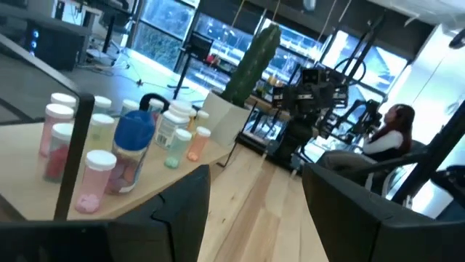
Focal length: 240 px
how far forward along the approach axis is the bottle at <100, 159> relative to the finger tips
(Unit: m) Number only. 0.103
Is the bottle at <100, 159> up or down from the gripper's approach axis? down
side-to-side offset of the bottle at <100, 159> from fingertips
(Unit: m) 0.138 left
